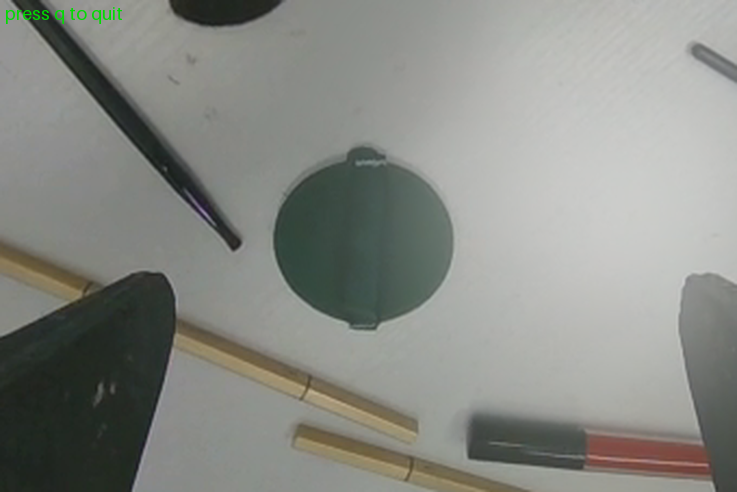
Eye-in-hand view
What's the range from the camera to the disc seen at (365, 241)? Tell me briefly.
25.1 cm or so.

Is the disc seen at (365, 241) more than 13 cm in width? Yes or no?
No

